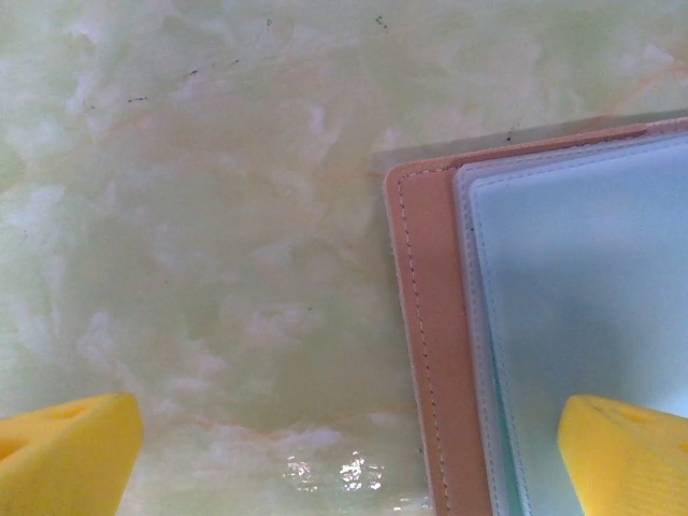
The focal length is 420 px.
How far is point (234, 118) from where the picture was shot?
0.110 meters

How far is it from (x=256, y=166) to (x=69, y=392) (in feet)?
0.270

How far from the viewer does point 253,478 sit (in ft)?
0.365

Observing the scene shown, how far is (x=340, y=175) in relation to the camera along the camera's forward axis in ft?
0.352

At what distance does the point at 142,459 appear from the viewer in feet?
0.377

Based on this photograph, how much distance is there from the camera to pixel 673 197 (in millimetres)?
89

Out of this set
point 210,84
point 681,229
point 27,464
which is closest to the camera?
point 27,464

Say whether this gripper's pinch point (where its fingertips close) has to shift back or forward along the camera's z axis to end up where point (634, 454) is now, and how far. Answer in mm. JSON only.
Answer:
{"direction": "back", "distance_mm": 25}

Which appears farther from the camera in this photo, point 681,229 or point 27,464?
point 681,229

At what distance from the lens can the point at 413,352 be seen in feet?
0.346

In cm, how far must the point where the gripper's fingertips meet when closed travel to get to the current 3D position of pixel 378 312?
2.1

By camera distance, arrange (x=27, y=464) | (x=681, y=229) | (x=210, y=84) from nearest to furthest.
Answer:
(x=27, y=464)
(x=681, y=229)
(x=210, y=84)

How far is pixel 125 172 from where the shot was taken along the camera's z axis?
0.114 meters

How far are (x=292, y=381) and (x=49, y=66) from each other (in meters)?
0.110

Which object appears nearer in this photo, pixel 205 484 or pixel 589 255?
pixel 589 255

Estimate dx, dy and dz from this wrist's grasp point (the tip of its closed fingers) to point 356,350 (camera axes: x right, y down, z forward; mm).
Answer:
(2, -6, 12)

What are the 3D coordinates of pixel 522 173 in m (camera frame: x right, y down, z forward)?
(0.040, -0.019, 0.093)

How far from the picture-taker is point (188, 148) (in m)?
0.112

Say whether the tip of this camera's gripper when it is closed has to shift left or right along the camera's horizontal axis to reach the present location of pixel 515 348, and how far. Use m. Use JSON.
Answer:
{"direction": "right", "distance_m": 0.037}

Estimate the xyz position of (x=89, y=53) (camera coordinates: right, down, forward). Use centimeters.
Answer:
(-7.0, -5.6, 11.5)

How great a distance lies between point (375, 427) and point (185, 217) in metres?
0.074

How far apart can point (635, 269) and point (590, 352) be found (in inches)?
0.80

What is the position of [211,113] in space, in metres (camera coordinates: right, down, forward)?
(-0.035, -0.038, 0.111)

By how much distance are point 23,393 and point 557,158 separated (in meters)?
0.154

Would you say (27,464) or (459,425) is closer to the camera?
(27,464)

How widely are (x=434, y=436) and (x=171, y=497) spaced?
0.073m

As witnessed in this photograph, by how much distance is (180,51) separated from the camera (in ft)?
0.367
